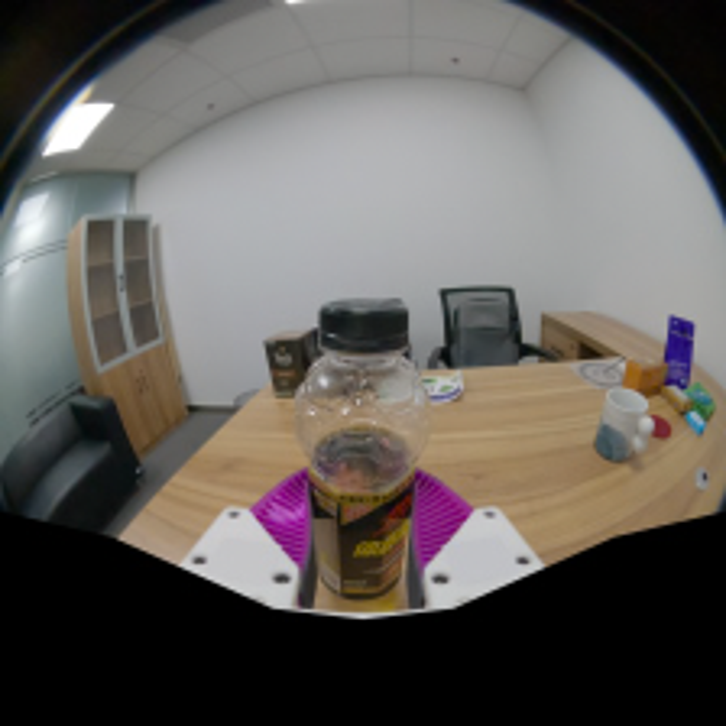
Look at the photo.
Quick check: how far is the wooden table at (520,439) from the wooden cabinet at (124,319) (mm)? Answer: approximately 2483 millimeters
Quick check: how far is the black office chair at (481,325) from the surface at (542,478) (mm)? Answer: approximately 1049 millimeters
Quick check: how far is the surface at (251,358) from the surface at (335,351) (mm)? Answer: approximately 2159 millimeters
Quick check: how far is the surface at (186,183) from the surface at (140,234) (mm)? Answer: approximately 592 millimeters
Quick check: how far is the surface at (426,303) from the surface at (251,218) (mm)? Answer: approximately 1371 millimeters
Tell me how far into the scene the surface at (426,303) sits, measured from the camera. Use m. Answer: approximately 1.775 meters
